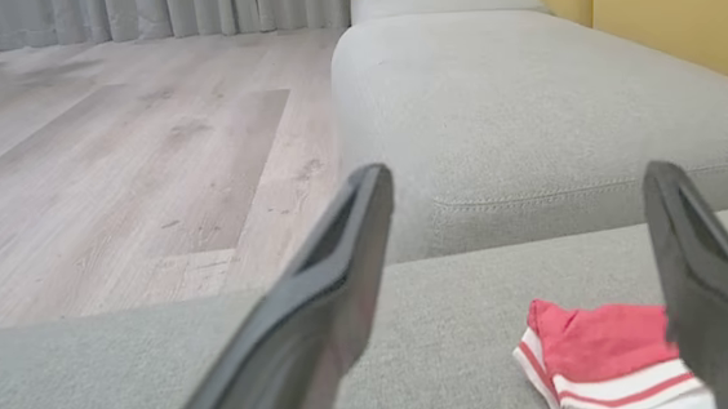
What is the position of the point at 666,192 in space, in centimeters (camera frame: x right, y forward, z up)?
(4.7, 9.2, 0.1)

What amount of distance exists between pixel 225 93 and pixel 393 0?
2.422ft

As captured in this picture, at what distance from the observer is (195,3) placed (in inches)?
136.30

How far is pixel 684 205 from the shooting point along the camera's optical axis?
0.089 meters

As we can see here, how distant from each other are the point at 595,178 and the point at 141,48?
3082mm

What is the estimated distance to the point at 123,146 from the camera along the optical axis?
1.887 metres

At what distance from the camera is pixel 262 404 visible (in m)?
0.069

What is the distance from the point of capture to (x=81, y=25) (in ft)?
11.500

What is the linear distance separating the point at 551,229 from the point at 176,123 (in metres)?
1.686

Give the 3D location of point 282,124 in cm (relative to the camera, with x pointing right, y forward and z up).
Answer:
(-23.2, 193.5, 23.8)

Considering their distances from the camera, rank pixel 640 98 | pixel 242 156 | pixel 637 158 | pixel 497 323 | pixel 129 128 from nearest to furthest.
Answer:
1. pixel 497 323
2. pixel 637 158
3. pixel 640 98
4. pixel 242 156
5. pixel 129 128

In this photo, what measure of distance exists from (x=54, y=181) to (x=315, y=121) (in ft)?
2.151

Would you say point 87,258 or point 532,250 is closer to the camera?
point 532,250

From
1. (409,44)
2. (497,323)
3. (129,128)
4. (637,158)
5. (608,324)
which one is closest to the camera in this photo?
(608,324)

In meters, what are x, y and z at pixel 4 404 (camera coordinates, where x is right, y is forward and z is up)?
(-0.161, 0.339, -0.090)

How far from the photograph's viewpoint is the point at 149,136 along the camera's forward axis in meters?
1.956

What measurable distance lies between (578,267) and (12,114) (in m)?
2.321

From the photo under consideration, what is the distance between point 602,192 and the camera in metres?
0.565

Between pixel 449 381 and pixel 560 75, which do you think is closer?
pixel 449 381

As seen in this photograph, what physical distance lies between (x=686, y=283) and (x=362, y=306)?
0.043 metres

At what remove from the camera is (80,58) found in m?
3.118

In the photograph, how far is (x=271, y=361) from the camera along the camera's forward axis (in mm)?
72

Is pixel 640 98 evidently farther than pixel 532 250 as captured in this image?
Yes
